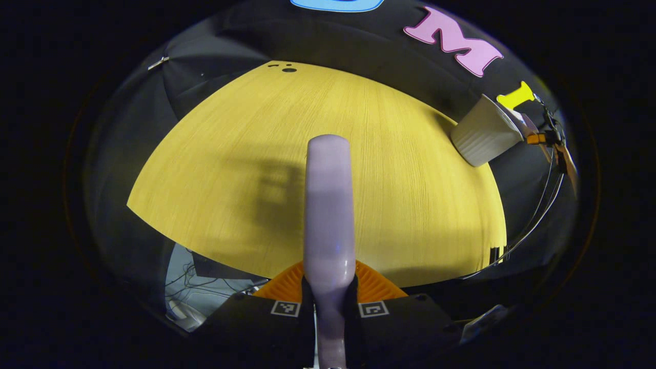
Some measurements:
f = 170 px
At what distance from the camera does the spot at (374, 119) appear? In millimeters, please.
That's 361 mm.
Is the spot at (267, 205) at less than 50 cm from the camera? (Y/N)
Y
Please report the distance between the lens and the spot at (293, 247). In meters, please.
0.20 m.
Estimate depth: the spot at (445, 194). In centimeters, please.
That's 31 cm.
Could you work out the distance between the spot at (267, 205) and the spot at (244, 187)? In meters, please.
It comes to 0.05 m.
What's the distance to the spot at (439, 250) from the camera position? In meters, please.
The spot at (439, 250) sits about 0.24 m away.
